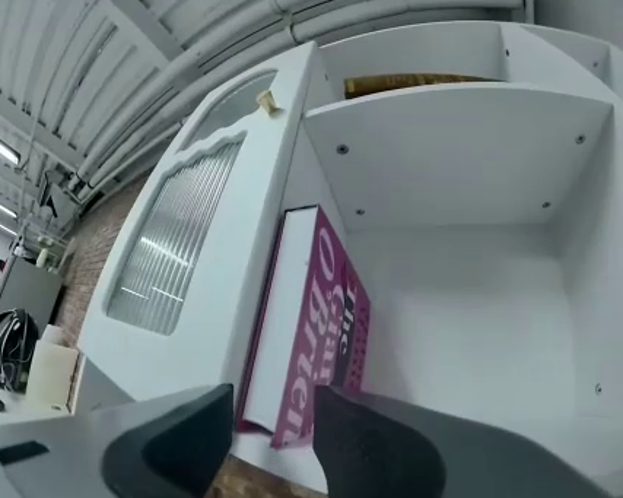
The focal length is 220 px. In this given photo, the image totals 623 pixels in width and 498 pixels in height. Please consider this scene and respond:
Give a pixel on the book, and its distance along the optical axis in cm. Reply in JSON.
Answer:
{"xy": [317, 311], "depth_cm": 15.0}

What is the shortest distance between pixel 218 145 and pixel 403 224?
323 millimetres

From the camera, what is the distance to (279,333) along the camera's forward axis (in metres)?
0.126

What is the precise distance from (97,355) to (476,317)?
0.507 meters

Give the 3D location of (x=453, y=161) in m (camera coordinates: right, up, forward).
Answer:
(0.184, 0.115, 0.264)

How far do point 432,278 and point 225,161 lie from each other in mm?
346

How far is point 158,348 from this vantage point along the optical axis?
132 millimetres

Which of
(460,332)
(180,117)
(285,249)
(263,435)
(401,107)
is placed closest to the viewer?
(263,435)

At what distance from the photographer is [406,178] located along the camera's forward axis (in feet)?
0.999

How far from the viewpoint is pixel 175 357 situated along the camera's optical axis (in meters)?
0.122

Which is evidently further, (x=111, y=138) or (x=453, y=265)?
(x=111, y=138)

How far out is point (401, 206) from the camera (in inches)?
13.95

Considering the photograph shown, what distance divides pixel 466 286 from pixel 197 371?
0.376 metres

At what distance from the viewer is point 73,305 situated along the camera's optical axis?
99.0 centimetres

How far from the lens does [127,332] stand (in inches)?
6.17

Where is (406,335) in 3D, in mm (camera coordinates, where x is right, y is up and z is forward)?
(147, -125, 311)

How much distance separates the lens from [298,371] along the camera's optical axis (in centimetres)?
12.0

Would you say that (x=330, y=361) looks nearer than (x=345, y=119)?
Yes
